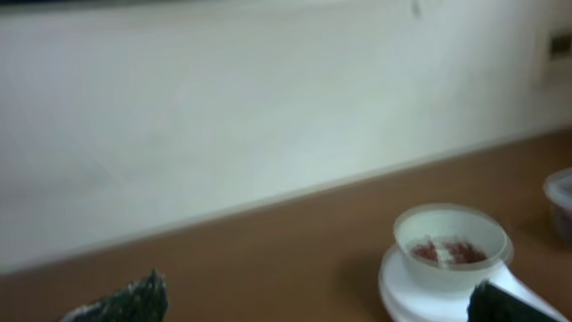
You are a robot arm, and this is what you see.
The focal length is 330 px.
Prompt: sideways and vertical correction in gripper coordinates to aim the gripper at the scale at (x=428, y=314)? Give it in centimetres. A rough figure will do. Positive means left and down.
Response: [-11, 20]

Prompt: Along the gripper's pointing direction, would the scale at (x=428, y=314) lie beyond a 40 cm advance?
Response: no

